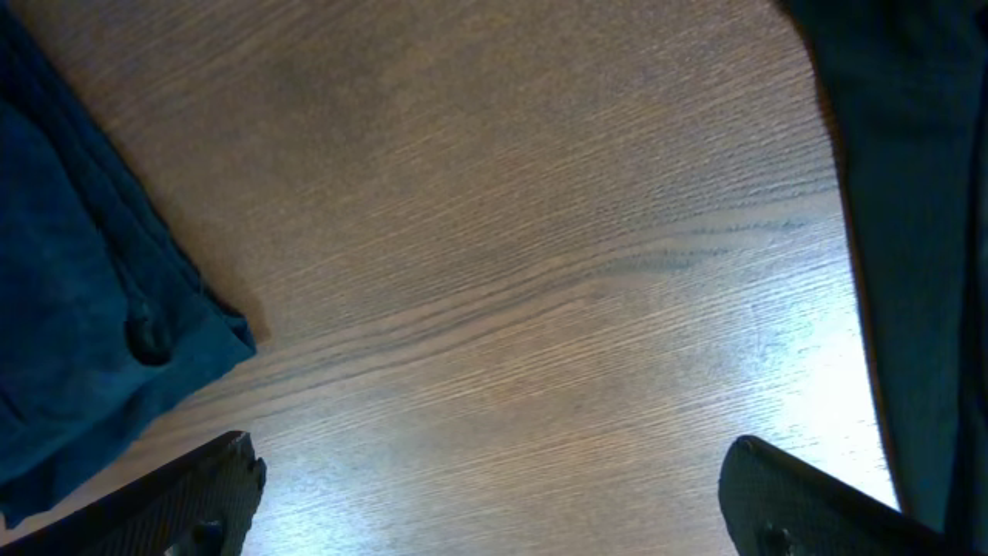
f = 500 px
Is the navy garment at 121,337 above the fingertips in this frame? Yes.
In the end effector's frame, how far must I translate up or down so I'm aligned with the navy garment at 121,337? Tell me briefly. The gripper should go 84 mm down.
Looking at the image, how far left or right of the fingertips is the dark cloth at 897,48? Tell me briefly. Just about 161 mm right.
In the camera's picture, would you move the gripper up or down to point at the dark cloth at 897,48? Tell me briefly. Move the hand up.
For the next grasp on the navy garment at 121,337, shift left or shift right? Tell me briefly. My answer: left.
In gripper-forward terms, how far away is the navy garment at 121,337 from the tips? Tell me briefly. Around 179 mm forward.
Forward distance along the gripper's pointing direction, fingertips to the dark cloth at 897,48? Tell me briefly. The dark cloth at 897,48 is 145 mm ahead.
